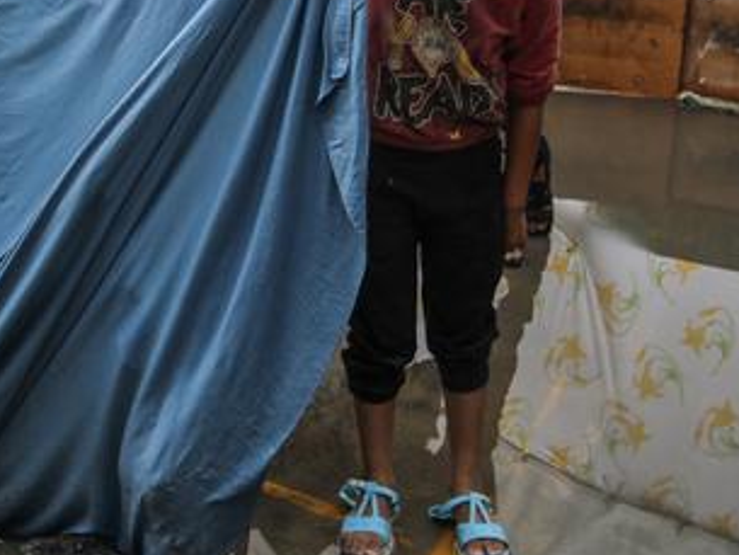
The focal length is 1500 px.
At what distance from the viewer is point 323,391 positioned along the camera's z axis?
4493 mm

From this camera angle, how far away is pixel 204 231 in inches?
125

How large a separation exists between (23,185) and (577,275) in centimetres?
276

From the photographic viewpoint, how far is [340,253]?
3.11m

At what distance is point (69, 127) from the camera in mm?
3291

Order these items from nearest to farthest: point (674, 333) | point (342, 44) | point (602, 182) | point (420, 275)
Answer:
point (342, 44) < point (420, 275) < point (674, 333) < point (602, 182)

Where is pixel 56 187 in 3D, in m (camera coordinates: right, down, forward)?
(-0.68, -0.20, 3.24)

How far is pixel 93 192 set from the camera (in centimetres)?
321

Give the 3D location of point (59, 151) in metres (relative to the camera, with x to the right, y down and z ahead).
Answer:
(-0.69, -0.28, 3.29)

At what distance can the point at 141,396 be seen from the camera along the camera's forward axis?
3.22 metres

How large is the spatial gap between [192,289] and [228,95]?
43 cm

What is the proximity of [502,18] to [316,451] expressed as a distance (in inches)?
55.0

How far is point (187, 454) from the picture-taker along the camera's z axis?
125 inches

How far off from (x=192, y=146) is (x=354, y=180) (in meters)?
0.42

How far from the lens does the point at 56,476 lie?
11.1 ft

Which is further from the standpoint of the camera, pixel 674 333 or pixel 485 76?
pixel 674 333

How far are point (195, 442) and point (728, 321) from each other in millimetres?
2623

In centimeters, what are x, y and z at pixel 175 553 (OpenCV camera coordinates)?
(-42, 59, 322)

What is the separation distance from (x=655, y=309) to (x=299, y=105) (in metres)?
2.52

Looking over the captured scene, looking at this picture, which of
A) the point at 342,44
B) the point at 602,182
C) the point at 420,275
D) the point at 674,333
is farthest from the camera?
the point at 602,182

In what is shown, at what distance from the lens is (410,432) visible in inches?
169

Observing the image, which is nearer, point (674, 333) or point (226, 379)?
point (226, 379)
